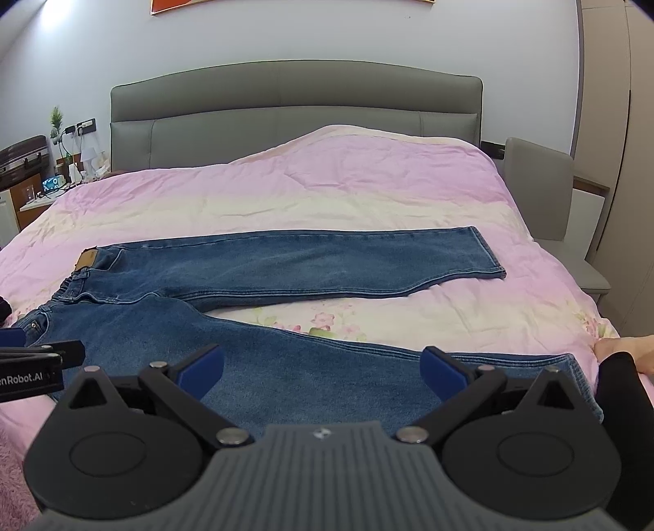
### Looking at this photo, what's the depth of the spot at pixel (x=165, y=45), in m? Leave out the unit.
1.039

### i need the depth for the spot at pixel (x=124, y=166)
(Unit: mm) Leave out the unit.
1200

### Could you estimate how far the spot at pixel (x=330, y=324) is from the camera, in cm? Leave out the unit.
43.4

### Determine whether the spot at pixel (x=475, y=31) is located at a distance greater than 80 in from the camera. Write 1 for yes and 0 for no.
0

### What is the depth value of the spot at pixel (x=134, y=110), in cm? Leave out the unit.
110.7

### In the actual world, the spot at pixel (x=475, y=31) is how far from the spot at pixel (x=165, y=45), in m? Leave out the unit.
1.548

